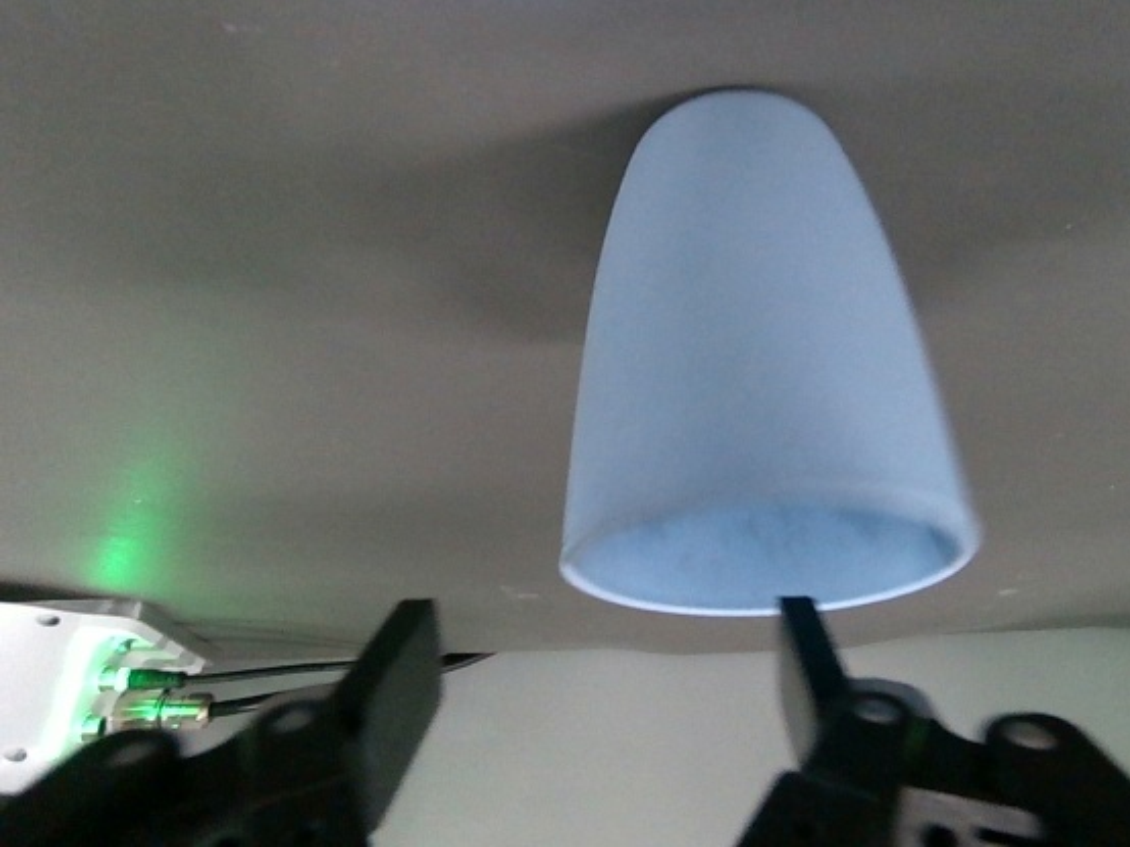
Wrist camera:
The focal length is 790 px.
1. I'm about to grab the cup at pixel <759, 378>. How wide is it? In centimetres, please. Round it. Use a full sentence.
The real width of the cup at pixel <759, 378> is roughly 7 centimetres.
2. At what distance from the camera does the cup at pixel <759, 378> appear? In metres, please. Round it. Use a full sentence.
The distance from the camera to the cup at pixel <759, 378> is 0.13 metres.
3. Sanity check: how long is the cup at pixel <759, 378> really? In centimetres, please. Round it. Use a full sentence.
End to end, the cup at pixel <759, 378> spans about 11 centimetres.
